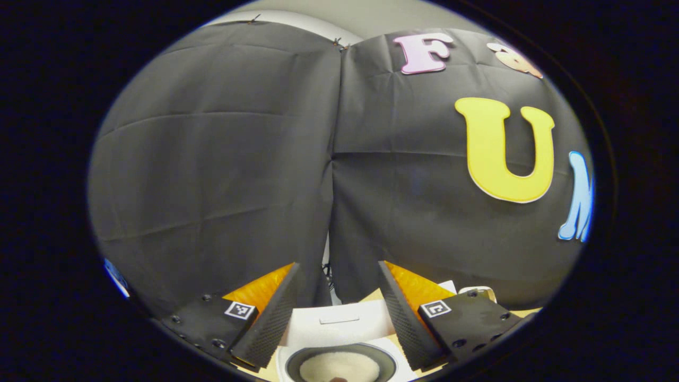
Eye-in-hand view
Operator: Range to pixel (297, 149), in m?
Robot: Approx. 0.628 m
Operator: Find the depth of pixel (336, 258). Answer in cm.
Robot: Approx. 84.7 cm
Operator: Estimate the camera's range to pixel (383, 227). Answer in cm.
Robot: Approx. 61.8 cm
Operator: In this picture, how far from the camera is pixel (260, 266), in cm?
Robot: Approx. 59.7 cm
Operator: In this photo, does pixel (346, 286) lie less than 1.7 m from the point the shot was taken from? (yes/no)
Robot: Yes
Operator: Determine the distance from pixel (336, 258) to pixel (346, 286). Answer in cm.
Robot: Approx. 21.0 cm
